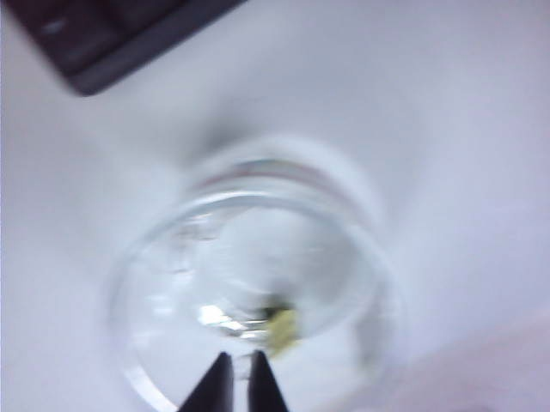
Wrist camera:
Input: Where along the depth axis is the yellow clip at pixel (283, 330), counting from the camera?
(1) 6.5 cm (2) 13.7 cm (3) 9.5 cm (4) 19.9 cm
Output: 4
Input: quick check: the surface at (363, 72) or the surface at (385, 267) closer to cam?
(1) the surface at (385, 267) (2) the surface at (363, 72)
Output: 2
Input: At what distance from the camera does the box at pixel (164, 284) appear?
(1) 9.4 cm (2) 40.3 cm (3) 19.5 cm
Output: 3
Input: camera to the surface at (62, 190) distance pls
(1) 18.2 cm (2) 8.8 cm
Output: 1
